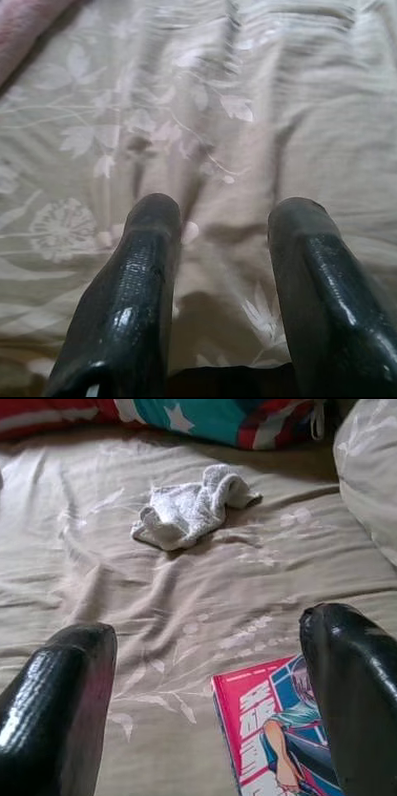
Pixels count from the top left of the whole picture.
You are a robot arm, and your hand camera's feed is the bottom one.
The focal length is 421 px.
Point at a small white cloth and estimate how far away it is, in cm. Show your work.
Location: (191, 507)
Endpoints: (137, 540), (235, 473)
Apparent span = √((235 − 137)² + (540 − 473)²) = 119 px
Actual span ≈ 17.0 cm
Distance from the camera = focal length × actual span / apparent span = 421 × 17.0 / 119 = 60.1 cm
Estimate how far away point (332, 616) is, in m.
0.09
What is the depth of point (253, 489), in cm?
63.5
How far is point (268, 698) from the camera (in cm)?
36.6
